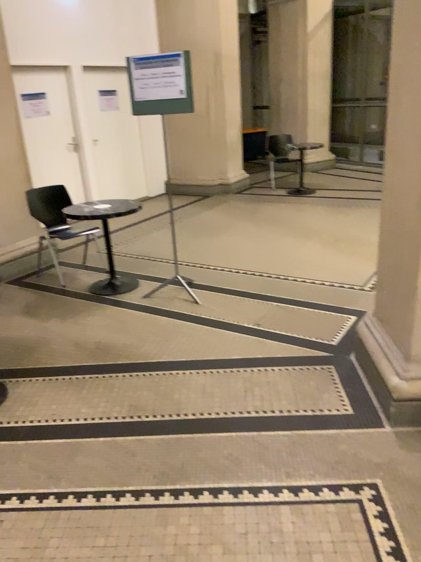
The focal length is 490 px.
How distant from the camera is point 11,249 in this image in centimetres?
470

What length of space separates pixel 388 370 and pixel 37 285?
10.5 feet

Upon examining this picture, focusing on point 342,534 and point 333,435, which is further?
point 333,435

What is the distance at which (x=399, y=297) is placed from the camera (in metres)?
2.43

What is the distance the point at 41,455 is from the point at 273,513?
1104 mm

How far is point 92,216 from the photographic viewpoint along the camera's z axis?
403cm

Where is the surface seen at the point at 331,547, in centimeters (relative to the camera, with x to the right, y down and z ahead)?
(43, 94, 173)

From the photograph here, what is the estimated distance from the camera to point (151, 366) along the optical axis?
301cm

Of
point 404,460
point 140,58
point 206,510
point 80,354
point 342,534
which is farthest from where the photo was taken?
point 140,58

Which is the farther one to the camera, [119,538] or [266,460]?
[266,460]

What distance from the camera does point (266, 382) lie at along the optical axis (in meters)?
2.76

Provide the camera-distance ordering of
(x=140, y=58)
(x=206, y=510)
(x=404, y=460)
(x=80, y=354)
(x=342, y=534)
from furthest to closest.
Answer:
1. (x=140, y=58)
2. (x=80, y=354)
3. (x=404, y=460)
4. (x=206, y=510)
5. (x=342, y=534)

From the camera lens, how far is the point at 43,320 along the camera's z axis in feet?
12.3

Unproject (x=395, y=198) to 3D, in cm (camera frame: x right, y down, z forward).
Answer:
(92, -41, 243)

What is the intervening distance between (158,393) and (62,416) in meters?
0.52

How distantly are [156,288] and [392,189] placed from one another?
2.30 m

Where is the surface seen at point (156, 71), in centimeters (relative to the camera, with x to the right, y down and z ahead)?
(-39, -151, 352)

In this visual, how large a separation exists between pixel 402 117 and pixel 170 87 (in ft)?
5.87

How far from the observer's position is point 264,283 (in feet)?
13.7

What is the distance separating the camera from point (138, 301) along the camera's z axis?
3.95m

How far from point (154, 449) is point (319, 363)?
3.70 ft

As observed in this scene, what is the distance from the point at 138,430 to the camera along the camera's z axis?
242 centimetres

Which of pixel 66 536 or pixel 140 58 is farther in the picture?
pixel 140 58
